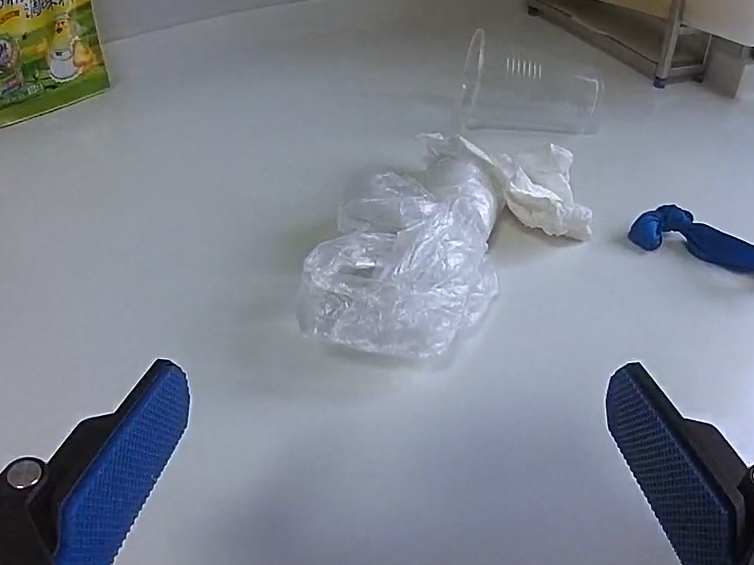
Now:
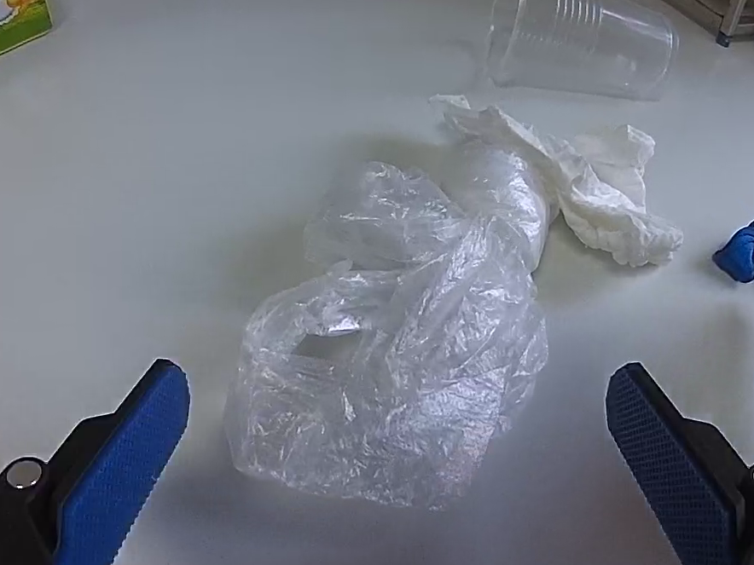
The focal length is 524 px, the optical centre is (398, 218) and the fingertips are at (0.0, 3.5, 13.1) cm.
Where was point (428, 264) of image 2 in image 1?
[415, 226]
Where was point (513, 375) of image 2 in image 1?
[473, 294]
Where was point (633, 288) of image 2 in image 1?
[563, 254]
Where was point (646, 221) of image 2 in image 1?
[562, 202]
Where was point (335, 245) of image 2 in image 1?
[355, 222]
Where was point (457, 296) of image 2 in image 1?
[435, 243]
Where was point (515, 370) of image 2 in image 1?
[474, 291]
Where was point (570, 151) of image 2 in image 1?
[507, 160]
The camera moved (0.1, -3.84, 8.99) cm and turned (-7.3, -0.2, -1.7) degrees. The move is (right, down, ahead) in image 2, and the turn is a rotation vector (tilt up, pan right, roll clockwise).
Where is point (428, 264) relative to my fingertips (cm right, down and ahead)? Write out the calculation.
Match in image 1: (415, 226)
Lens distortion: small
Without the rotation = (415, 226) rotated by (7.3, 0.2, 1.7) degrees = (418, 160)
Parallax in y = 160 - 264 = -104 px
Pixels from centre = 160 - 218 = -58 px
Depth = (focal length · move down - pixels from centre · move ahead) / parallax = (524 · (-3.84) - (-58) · 8.99) / (-104) = (-2012.16 - (-521.42)) / (-104) = -1490.74 / (-104) = 14.3 cm
Right of the camera = (x - centre x) · depth / focal length = (428 - 398) · 14.3 / 524 = 0.8 cm
Down from the camera = (y - centre y) · depth / focal length = (264 - 218) · 14.3 / 524 = 1.3 cm
Offset = (right, down, depth) - fingertips = (0.8, 1.3, 14.3) - (0.0, 3.5, 13.1) = (0.8, -2.2, 1.2) cm
Between the fingers? no
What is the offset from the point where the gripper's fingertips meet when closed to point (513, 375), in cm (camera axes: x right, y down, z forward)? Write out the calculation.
Match in image 1: (473, 294)
Lens distortion: small
Without the rotation = (473, 294) rotated by (7.3, 0.2, 1.7) degrees = (473, 229)
Parallax in y = 229 - 375 = -146 px
Pixels from centre = 229 - 218 = 11 px
Depth = (focal length · move down - pixels from centre · move ahead) / parallax = (524 · (-3.84) - 11 · 8.99) / (-146) = (-2012.16 - 98.89) / (-146) = -2111.05 / (-146) = 14.5 cm
Right of the camera ≈ 3.4 cm
Down from the camera ≈ 4.6 cm
Offset = (right, down, depth) - fingertips = (3.4, 4.6, 14.5) - (0.0, 3.5, 13.1) = (3.4, 1.1, 1.4) cm
Between the fingers? maybe
